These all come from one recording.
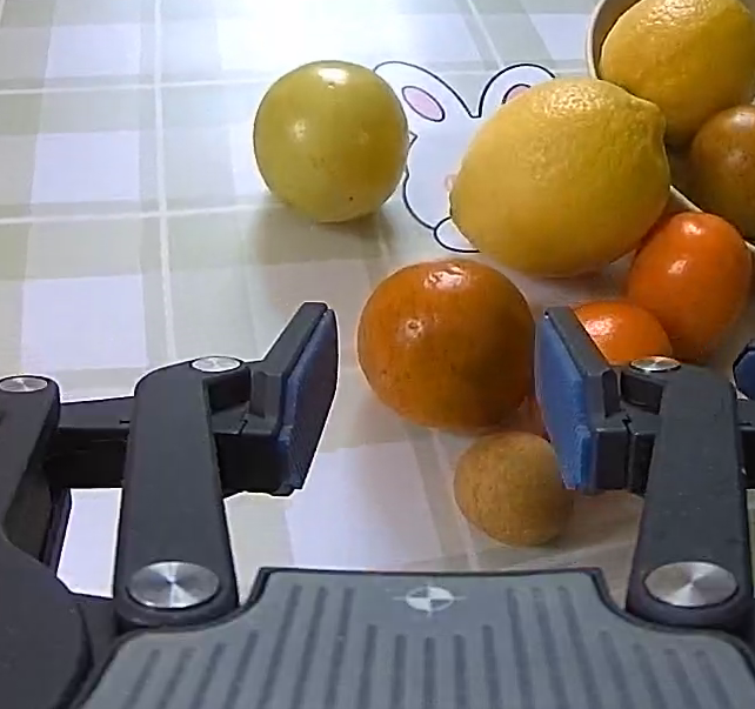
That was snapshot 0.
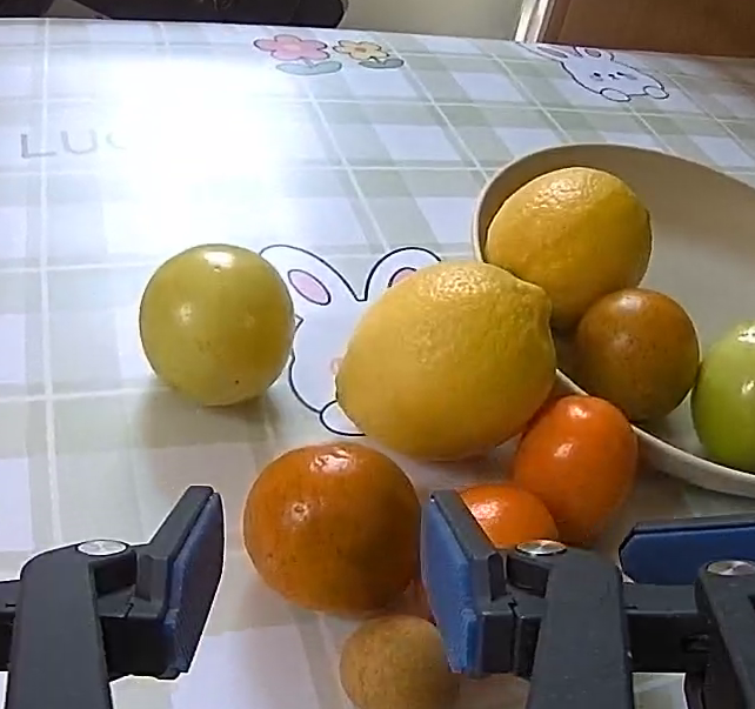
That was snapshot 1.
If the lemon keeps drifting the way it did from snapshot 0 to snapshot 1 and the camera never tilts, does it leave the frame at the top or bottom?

bottom

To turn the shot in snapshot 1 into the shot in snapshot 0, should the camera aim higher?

no

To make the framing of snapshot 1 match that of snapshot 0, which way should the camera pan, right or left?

left

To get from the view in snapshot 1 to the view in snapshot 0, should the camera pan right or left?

left

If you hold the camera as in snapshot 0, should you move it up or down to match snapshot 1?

up

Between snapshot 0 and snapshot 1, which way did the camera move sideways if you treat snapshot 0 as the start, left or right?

right

